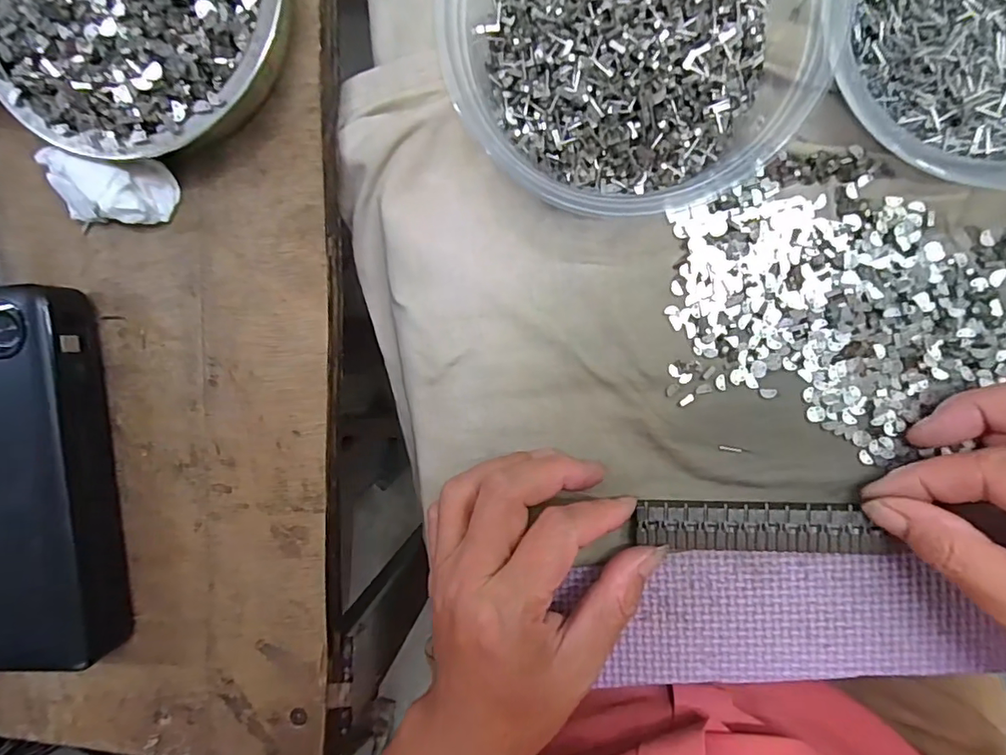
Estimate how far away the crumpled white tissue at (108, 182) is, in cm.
20.9
